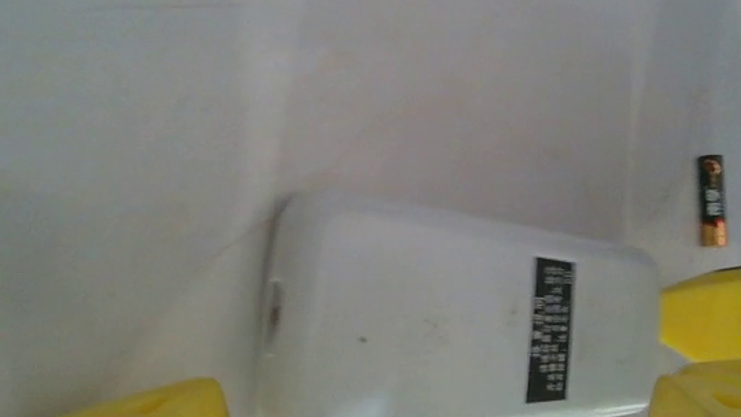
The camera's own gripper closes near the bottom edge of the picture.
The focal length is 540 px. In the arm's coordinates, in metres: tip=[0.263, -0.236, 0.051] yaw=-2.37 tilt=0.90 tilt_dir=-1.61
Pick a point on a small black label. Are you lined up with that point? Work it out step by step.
Small black label: at (555, 273)
Where the gripper would land, going straight down: (375, 388)
Gap right in the image ~ 0.058 m
Gap up in the image ~ 0.023 m
Image right, in the arm's axes = (cos(yaw), sin(yaw)) = (cos(-2.37), sin(-2.37)) = (-0.717, -0.697)
Image up, in the arm's axes = (-sin(yaw), cos(yaw)) = (0.697, -0.717)
Move = gap right * image right + gap up * image up = 0.058 * (-0.717, -0.697) + 0.023 * (0.697, -0.717) = (-0.026, -0.057) m
New position = tip + move = (0.263, -0.236) + (-0.026, -0.057) = (0.237, -0.293) m
Distance to move = sqrt((-0.026)**2 + (-0.057)**2) = 0.063 m
Lined up (within 0.02 m)? 0.063 >= 0.02, so no
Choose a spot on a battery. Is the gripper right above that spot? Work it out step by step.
Battery: at (710, 166)
Where the gripper would land, going straight down: (375, 388)
Gap right in the image ~ 0.198 m
Gap up in the image ~ 0.071 m
Image right, in the arm's axes = (cos(yaw), sin(yaw)) = (cos(-2.37), sin(-2.37)) = (-0.717, -0.697)
Image up, in the arm's axes = (-sin(yaw), cos(yaw)) = (0.697, -0.717)
Move = gap right * image right + gap up * image up = 0.198 * (-0.717, -0.697) + 0.071 * (0.697, -0.717) = (-0.092, -0.189) m
New position = tip + move = (0.263, -0.236) + (-0.092, -0.189) = (0.171, -0.425) m
Distance to move = sqrt((-0.092)**2 + (-0.189)**2) = 0.210 m
Lined up (within 0.02 m)? 0.210 >= 0.02, so no
